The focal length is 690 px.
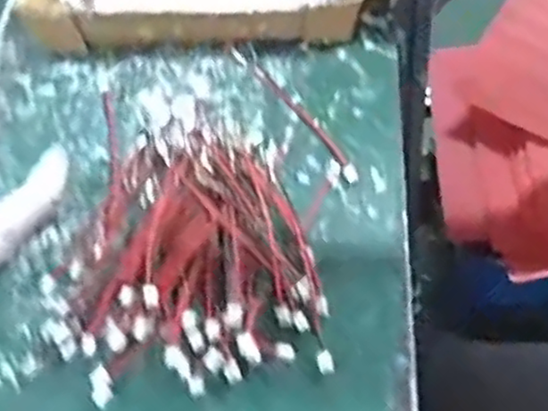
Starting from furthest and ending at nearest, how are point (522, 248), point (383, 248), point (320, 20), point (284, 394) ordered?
point (522, 248) > point (320, 20) > point (383, 248) > point (284, 394)

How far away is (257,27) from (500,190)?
1.890ft

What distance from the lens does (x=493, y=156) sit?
38.43 inches

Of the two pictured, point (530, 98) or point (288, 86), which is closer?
point (288, 86)

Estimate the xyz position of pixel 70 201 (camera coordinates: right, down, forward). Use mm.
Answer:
(-122, -4, 454)

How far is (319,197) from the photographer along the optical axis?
1.442ft

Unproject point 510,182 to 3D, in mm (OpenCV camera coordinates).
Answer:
(336, -32, 949)

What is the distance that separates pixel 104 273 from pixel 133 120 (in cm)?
11.0

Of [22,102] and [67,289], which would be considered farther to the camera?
[22,102]

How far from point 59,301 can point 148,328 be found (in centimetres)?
6.0

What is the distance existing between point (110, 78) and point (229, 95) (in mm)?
85

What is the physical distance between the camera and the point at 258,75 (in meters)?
0.492

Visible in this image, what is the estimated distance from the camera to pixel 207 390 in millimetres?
388

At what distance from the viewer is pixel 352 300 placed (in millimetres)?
401

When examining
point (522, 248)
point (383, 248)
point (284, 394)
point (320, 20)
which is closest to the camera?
point (284, 394)

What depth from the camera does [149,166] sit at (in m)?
0.457

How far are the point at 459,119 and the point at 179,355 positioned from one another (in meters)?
0.728

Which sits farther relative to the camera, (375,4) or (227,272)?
(375,4)

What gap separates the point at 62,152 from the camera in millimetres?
472

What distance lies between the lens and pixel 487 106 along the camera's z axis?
0.994 m

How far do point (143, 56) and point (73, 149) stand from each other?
0.087m

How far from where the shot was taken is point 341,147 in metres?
0.451

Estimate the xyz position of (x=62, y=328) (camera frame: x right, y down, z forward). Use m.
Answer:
(-0.110, 0.065, 0.401)
